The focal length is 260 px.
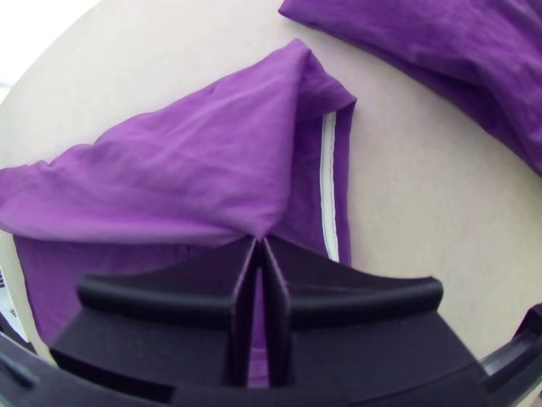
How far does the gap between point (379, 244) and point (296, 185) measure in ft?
0.242

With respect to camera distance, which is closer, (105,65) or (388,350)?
(388,350)

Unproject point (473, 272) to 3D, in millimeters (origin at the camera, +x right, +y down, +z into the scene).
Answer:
(163, 61, 156)

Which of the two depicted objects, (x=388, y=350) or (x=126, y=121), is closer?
(x=388, y=350)

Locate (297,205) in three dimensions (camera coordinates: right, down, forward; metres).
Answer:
(0.017, 0.001, 0.164)

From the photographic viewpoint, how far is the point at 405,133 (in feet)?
0.507

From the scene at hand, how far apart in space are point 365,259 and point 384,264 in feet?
0.051

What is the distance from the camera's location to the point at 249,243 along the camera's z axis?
9.0 centimetres

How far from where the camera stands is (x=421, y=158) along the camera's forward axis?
155 millimetres

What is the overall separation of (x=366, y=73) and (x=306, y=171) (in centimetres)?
8.2

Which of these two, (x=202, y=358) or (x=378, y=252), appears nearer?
(x=202, y=358)

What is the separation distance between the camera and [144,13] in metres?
0.184

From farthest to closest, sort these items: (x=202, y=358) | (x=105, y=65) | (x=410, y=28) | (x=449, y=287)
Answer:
(x=105, y=65) > (x=449, y=287) > (x=410, y=28) > (x=202, y=358)

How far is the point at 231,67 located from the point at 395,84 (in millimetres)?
122

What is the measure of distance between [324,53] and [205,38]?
9.8 centimetres

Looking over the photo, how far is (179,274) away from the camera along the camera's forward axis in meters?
0.054

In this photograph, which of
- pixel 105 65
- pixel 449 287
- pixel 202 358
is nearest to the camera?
pixel 202 358

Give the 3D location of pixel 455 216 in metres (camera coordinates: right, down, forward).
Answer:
(0.135, 0.014, 0.154)

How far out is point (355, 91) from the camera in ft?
0.518

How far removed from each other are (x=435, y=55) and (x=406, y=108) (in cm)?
4.9

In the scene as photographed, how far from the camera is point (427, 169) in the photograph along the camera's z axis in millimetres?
155

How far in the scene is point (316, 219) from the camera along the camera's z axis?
164mm

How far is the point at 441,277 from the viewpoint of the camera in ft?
0.536
